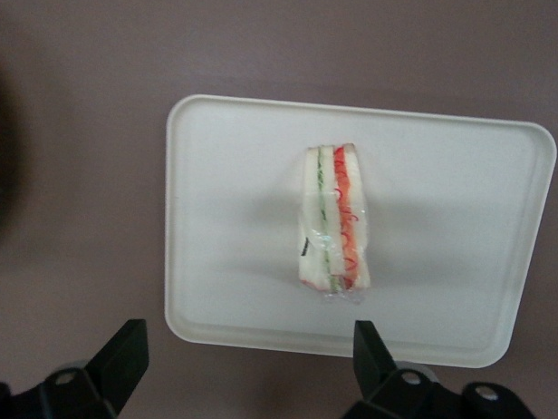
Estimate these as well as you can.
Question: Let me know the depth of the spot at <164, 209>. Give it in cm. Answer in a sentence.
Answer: The spot at <164, 209> lies at roughly 36.9 centimeters from the camera.

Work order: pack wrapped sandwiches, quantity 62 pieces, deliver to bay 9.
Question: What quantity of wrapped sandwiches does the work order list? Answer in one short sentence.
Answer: The work order lists 62 pieces.

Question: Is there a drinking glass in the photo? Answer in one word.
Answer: No

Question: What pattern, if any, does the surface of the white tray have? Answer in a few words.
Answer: Plain, with no pattern

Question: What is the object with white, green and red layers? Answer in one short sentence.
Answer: It is a sandwich in clear wrapping.

